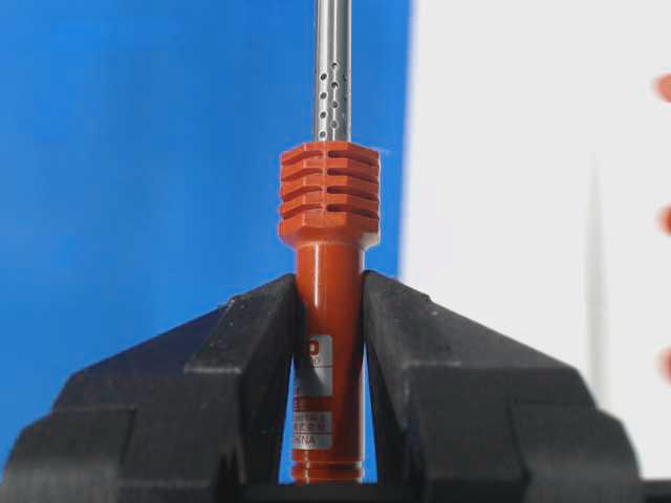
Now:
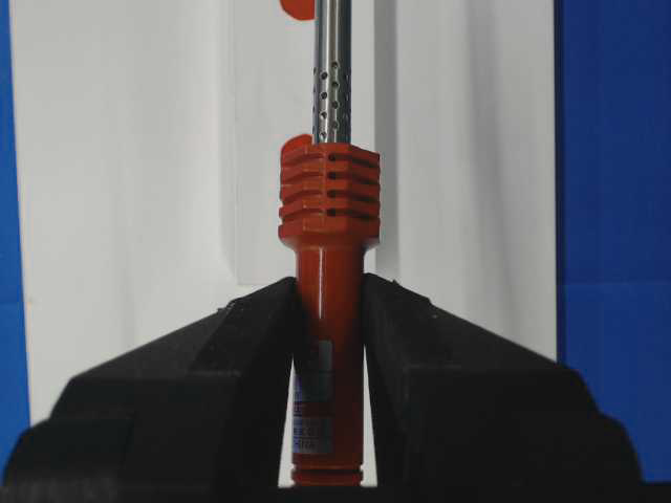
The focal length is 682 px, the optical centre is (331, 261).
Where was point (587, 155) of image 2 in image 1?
out of view
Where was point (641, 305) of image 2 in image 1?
out of view
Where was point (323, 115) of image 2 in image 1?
moved
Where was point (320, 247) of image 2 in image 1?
moved
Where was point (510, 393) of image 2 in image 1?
on the gripper
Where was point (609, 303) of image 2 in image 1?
out of view
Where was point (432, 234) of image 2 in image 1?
out of view
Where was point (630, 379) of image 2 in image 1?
out of view
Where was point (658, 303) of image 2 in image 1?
out of view
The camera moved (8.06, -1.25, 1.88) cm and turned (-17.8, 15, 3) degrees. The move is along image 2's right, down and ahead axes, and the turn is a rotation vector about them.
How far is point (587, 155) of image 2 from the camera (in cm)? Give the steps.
Match in image 1: out of view, so can't triangulate
Estimated depth ≈ 30.7 cm
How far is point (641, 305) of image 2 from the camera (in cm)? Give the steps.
Match in image 1: out of view, so can't triangulate
Estimated depth ≈ 31.3 cm
